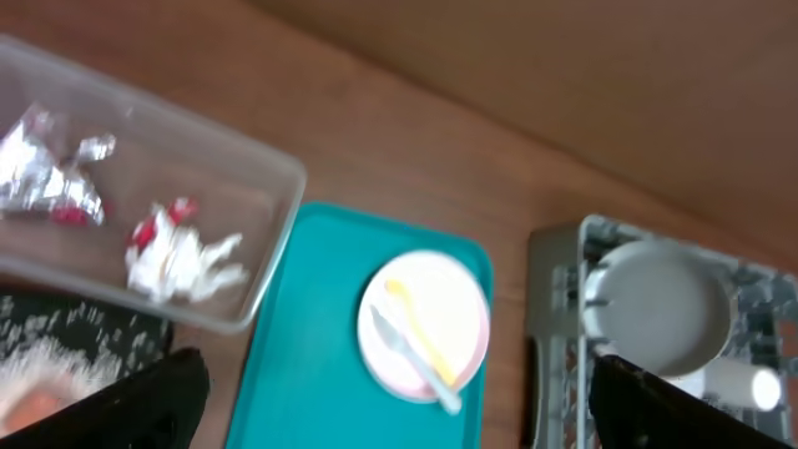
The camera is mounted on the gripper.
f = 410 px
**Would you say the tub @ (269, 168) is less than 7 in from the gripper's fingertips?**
no

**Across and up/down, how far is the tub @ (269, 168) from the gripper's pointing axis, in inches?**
left 5.7 in; down 2.8 in

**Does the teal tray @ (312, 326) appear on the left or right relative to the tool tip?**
left

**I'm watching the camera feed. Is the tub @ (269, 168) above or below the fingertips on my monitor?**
above

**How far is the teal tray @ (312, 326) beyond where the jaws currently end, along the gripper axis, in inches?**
around 12.5 in

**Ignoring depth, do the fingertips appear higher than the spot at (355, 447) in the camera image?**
yes

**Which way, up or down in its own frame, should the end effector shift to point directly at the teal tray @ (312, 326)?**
down

